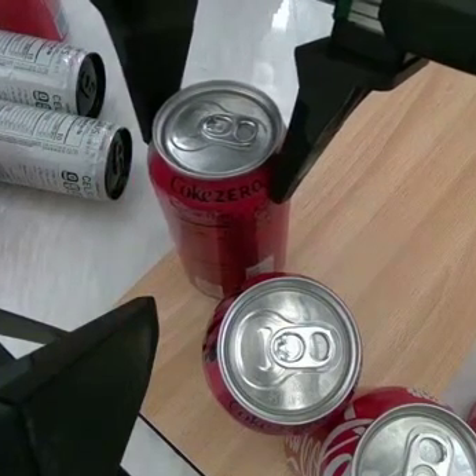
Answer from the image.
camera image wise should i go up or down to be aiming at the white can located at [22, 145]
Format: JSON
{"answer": "up"}
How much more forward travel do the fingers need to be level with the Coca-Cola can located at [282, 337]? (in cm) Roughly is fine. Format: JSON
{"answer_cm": 5}
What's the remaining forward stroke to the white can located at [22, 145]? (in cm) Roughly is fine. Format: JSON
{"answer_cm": 21}
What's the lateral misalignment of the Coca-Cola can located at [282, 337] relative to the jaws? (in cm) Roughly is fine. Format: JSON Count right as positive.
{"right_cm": -1}
